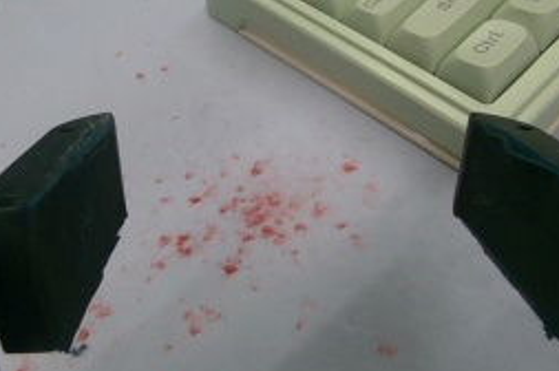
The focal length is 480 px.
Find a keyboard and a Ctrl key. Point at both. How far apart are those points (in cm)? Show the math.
Keyboard: at (451, 14), depth ≈ 13.9 cm
Ctrl key: at (498, 51), depth ≈ 12.8 cm
Difference in the image plane ≈ 1.6 cm
Depth difference = 13.9 - 12.8 = 1.1 cm
Distance = √(difference in the image plane² + depth difference²) = √(1.6² + 1.1²) = 1.9 cm
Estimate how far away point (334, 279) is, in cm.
13.9
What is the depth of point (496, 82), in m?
0.128
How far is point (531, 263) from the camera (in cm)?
8.4
